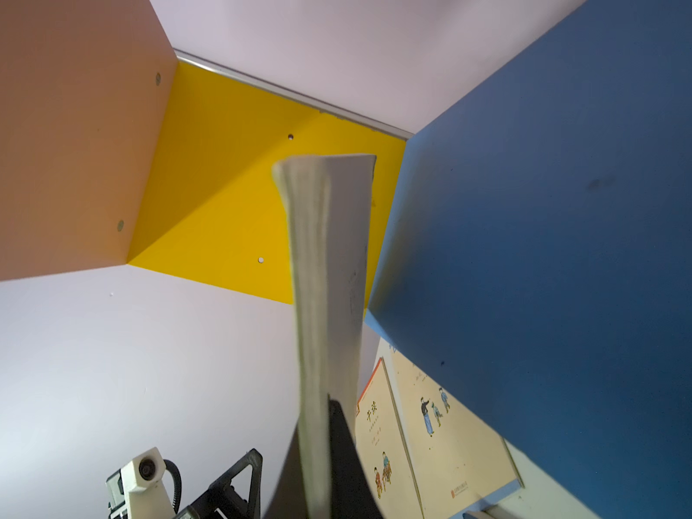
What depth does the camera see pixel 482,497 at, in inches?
12.3 in, roughly.
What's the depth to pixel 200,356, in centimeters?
It's 60.8 cm away.
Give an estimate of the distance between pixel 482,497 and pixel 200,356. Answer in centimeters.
Looks like 54.2 cm.
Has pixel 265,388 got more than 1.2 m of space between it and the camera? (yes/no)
no
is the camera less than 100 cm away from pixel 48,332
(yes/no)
yes
